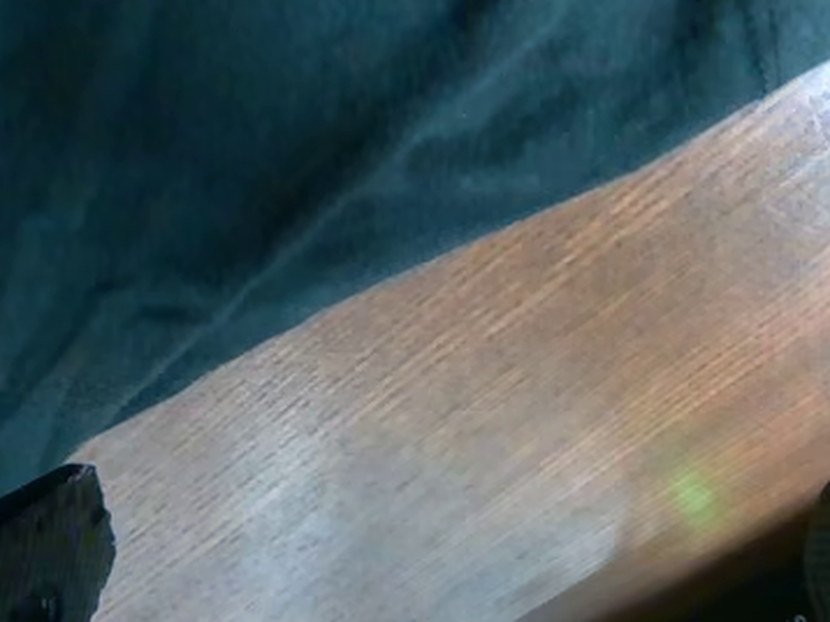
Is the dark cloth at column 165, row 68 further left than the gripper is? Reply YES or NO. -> YES
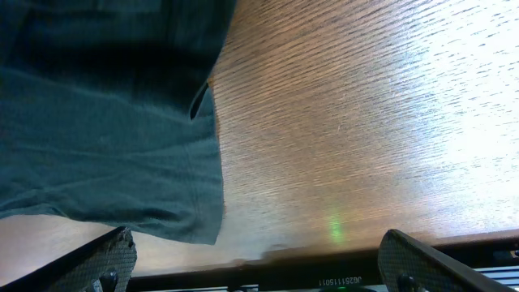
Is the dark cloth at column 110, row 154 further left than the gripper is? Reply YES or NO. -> YES
